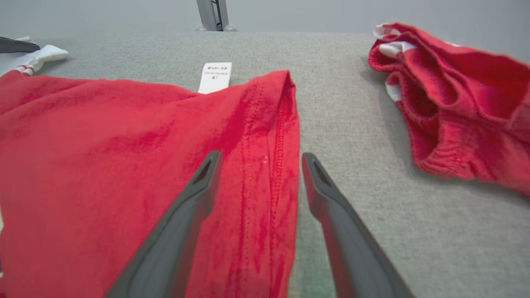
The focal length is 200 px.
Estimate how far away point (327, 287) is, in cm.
9.3
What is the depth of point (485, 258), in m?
0.10
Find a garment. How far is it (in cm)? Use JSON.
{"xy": [458, 86], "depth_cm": 10.0}
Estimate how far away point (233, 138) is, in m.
0.14
